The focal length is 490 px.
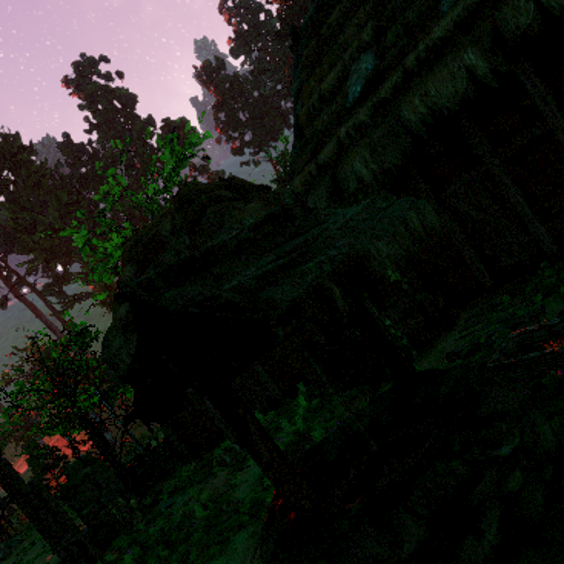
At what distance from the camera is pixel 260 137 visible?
55862 millimetres

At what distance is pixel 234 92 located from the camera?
58.0m

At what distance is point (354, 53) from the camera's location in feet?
34.4

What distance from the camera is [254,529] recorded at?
253 inches

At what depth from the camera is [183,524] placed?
27.0 feet

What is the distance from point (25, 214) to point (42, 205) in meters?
3.03

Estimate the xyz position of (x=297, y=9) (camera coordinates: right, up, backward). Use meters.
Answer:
(1.65, 24.98, -47.56)

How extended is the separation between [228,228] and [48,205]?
52.6 metres

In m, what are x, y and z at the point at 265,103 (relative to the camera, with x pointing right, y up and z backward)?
(-1.68, 20.29, -58.57)

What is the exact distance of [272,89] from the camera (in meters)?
60.0

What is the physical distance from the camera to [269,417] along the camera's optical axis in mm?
11222

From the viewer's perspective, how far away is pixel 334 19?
39.2 ft

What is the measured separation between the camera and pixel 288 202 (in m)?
4.68

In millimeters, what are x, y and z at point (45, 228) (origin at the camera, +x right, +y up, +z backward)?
(-23666, 5208, -51864)

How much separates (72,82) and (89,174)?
11138mm

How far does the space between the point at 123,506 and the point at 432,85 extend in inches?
411

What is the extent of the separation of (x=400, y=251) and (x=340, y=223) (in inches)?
23.5
